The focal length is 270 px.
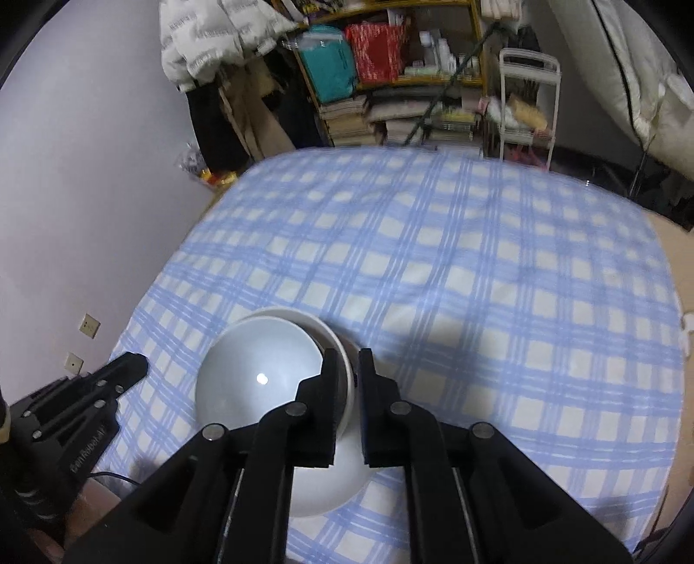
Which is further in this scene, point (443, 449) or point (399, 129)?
point (399, 129)

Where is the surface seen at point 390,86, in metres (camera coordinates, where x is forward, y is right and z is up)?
(0.804, 0.169, 0.771)

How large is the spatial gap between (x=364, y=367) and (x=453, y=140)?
1107 millimetres

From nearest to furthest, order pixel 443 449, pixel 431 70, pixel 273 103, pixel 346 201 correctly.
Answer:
pixel 443 449
pixel 346 201
pixel 431 70
pixel 273 103

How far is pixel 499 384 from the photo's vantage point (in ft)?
0.67

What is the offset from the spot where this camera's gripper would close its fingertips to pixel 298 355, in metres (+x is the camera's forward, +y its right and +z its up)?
(0.068, -0.037, -0.015)

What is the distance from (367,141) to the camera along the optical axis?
39.74 inches

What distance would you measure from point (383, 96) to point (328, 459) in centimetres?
116.2

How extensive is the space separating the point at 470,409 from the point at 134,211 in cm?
132.6

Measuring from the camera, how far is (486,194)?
32.7 centimetres

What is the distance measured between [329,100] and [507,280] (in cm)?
98.7

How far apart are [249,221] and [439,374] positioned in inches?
14.71

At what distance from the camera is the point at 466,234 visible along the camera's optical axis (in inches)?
11.72

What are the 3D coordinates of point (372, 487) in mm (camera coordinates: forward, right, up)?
(185, 23, -174)

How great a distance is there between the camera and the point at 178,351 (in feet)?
1.06

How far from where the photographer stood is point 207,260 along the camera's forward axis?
1.343 feet

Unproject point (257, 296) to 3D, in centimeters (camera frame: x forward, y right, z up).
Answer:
(33.4, -11.5, -1.1)

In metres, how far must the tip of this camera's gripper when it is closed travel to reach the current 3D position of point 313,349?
0.06

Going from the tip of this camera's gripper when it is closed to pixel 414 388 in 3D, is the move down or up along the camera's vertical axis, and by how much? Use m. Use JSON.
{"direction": "down", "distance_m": 0.055}

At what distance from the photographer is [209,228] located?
1.574 ft

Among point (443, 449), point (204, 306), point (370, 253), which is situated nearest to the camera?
point (443, 449)

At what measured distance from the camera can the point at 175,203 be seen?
3.445 feet

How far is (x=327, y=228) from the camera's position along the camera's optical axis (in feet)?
1.19

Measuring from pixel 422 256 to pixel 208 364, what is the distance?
0.824 ft

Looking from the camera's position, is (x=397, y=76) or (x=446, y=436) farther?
(x=397, y=76)

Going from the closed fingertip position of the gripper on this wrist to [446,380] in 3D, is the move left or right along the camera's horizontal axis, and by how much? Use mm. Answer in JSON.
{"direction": "right", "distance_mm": 90}

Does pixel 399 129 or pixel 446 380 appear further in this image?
pixel 399 129
